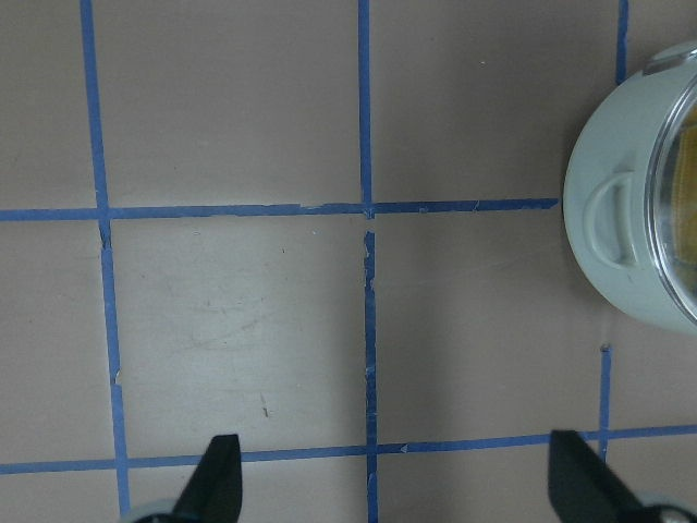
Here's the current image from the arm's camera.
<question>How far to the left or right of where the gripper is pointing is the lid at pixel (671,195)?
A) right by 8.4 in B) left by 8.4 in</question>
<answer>A)</answer>
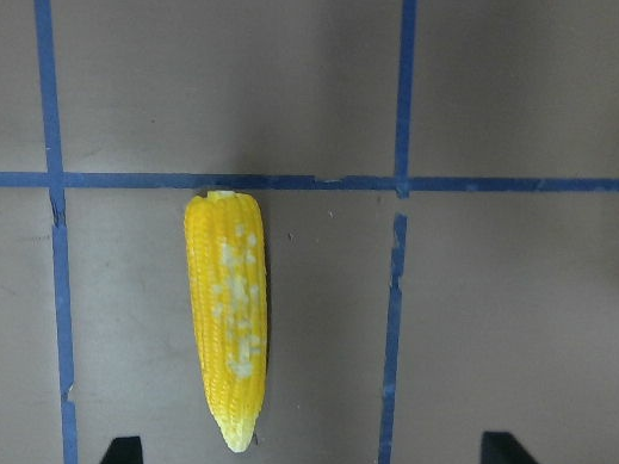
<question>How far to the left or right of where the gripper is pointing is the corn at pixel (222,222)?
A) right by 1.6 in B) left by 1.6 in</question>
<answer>B)</answer>
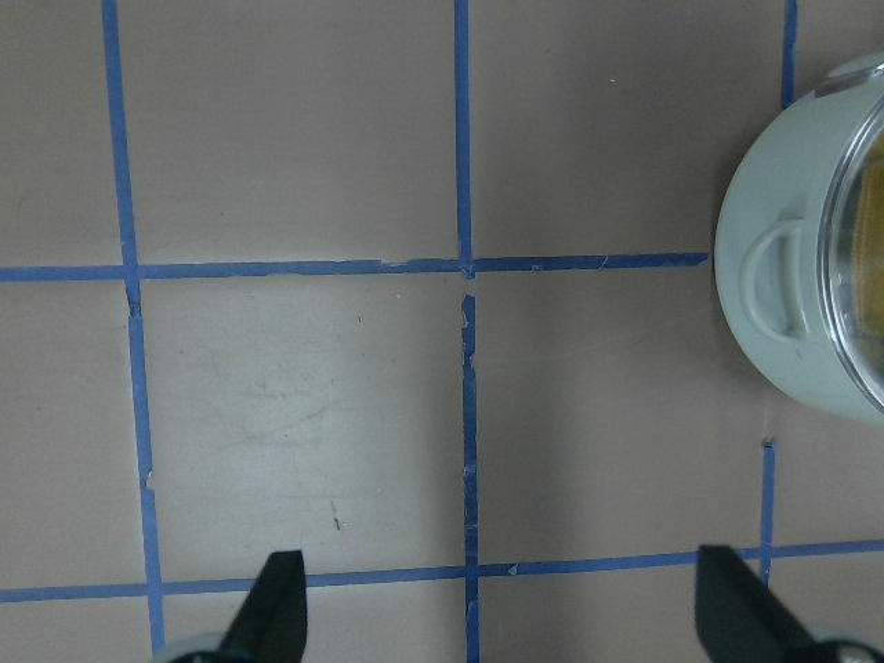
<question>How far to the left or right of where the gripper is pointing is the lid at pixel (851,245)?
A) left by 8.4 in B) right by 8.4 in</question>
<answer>B)</answer>
